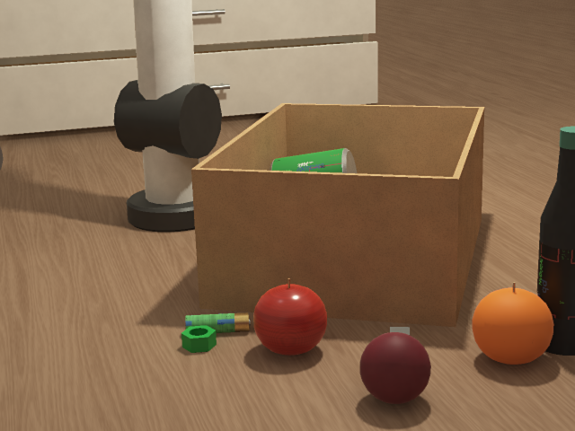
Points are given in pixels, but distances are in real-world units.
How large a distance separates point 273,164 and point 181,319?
0.317m

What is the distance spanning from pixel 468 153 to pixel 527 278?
0.189m

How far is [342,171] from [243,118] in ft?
3.101

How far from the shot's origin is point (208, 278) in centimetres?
116.1

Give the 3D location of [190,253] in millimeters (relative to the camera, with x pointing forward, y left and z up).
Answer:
(1366, 133, -52)

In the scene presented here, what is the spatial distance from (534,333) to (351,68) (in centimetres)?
136.2

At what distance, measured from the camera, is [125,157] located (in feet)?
6.303

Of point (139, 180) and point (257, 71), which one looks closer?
point (139, 180)

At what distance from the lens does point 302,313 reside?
1.009 meters

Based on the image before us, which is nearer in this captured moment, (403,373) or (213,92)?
(403,373)

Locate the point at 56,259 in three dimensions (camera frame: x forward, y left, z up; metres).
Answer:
(1.358, 0.316, -0.061)

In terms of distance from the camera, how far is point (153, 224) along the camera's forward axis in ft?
4.784

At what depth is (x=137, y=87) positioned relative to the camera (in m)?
1.464

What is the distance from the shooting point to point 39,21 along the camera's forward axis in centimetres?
205.0

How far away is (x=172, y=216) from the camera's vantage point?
1451 mm

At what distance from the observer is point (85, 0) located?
2064 millimetres

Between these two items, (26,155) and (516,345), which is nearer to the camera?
(516,345)
